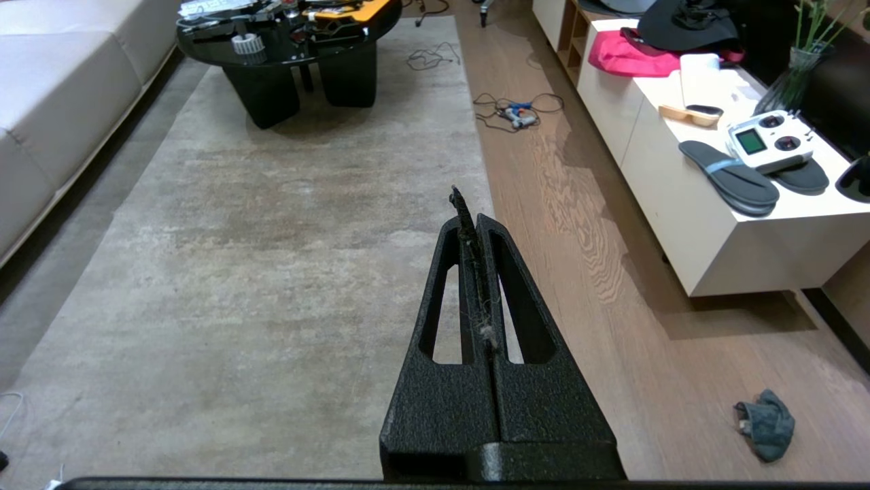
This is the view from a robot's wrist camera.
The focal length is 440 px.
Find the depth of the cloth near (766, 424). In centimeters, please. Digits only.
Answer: 102.8
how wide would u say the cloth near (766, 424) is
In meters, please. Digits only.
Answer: 0.124
